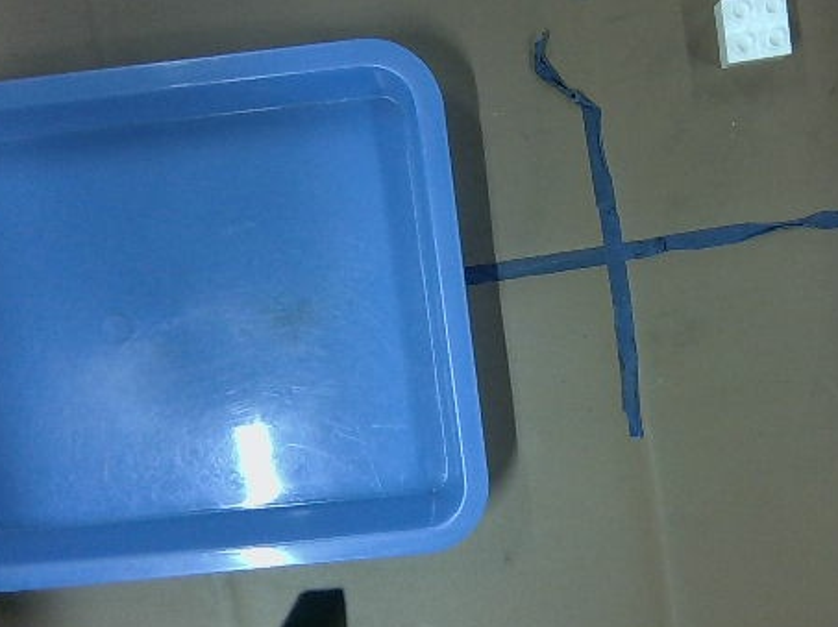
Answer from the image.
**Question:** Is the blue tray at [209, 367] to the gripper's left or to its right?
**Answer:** Left.

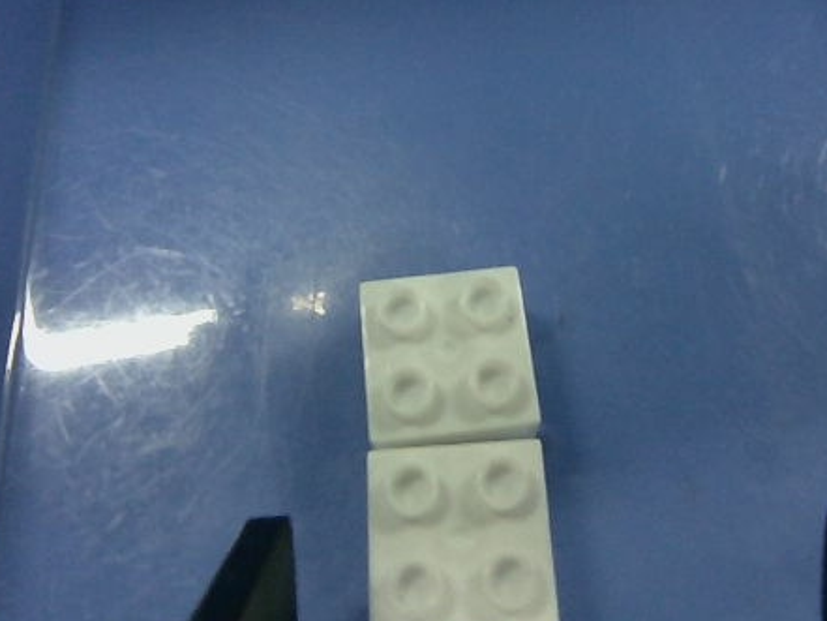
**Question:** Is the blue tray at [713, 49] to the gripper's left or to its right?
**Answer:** Right.

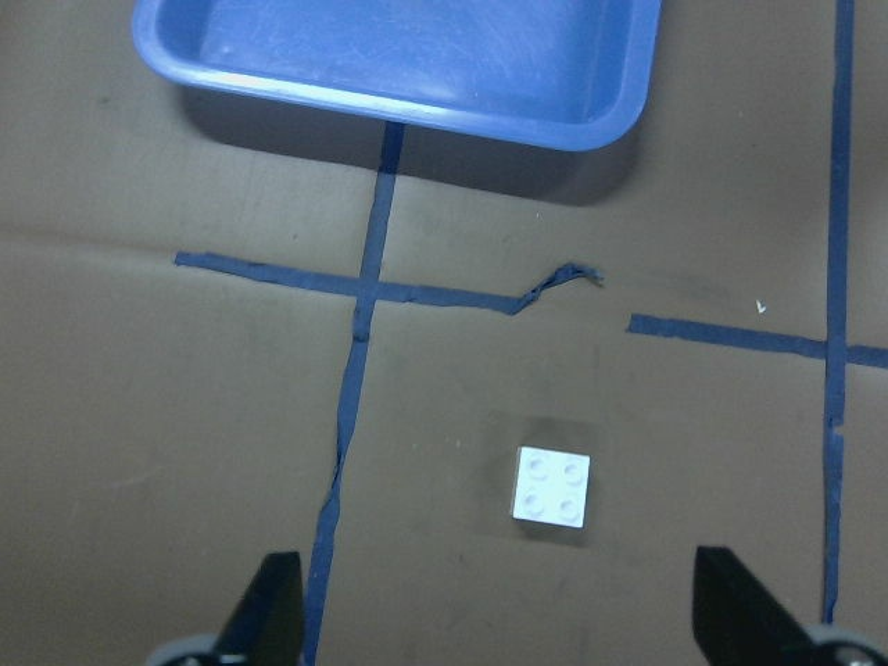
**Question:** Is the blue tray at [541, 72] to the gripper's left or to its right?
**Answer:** Right.

